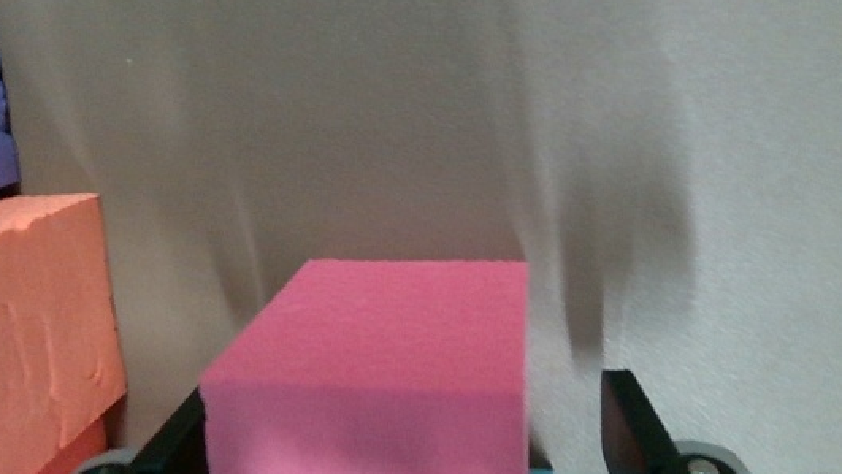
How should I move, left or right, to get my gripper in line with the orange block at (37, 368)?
left
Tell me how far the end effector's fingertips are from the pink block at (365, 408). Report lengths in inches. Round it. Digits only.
2
